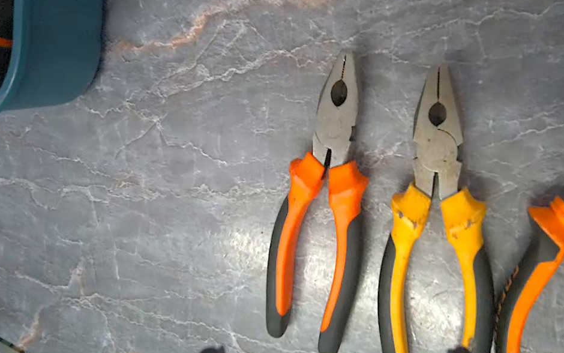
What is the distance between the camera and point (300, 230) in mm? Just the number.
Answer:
248
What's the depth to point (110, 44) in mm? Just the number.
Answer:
288
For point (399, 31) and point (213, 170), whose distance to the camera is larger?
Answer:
point (213, 170)
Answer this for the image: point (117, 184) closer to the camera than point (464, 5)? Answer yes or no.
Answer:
no
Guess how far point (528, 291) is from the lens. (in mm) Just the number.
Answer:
181
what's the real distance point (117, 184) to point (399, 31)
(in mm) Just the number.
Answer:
217
